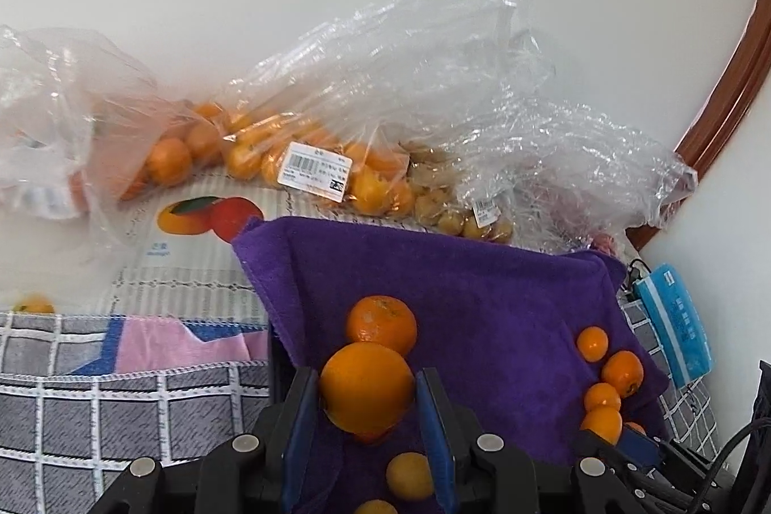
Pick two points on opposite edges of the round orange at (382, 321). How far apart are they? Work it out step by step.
True size ≈ 4.1 cm
Opposite edges: (349, 313), (417, 331)
Size in the image = sqrt((417 - 349)^2 + (331 - 313)^2) = 70 px
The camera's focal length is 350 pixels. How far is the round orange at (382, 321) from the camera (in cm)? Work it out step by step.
Depth = focal length * true size / size in the image = 350 * 4.1 / 70 = 20.5 cm
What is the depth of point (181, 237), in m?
0.22
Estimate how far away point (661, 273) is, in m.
0.33
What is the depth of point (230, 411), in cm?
16.4
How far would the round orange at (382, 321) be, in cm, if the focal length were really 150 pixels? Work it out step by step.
Depth = focal length * true size / size in the image = 150 * 4.1 / 70 = 8.8 cm
